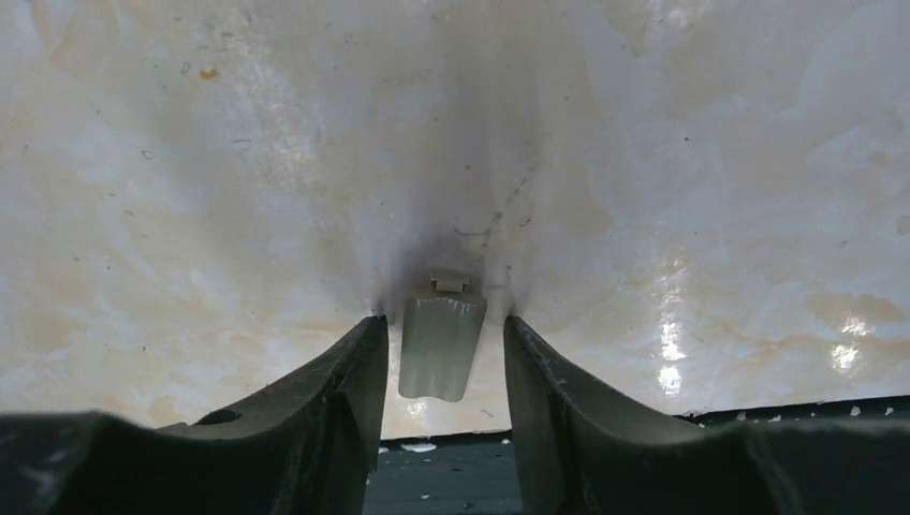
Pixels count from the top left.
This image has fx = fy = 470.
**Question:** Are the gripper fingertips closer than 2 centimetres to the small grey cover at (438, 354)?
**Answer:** Yep.

